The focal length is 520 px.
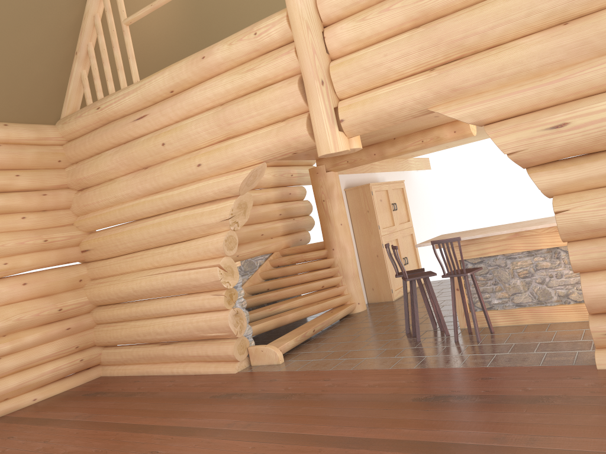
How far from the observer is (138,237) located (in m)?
8.21

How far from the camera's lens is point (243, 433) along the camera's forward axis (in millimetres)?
5009

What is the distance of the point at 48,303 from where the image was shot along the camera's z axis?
27.5ft

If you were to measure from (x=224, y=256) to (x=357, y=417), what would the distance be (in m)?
3.37

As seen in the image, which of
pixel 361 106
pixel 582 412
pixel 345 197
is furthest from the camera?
pixel 345 197

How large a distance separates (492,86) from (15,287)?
24.0 ft

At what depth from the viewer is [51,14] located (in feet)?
26.4

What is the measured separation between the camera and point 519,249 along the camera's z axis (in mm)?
6742

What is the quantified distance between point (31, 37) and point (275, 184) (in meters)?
5.03

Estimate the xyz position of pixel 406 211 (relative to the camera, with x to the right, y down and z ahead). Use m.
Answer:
(2.34, -0.34, 11.90)

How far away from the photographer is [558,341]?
5849 millimetres

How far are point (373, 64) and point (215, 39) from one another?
6161 mm

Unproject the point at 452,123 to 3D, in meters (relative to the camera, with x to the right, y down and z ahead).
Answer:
(2.47, -1.71, 8.68)

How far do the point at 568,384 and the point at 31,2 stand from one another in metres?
8.48

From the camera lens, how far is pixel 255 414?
547cm

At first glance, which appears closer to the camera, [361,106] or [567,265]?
[361,106]

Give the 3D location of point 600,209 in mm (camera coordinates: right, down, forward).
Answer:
(2674, -157, 4719)

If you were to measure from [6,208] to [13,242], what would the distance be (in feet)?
1.73

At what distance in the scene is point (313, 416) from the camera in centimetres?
508

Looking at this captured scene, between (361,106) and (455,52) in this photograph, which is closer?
(455,52)

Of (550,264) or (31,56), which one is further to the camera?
(31,56)

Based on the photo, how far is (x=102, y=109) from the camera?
833 cm

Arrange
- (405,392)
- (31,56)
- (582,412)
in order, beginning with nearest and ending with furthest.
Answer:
(582,412) → (405,392) → (31,56)
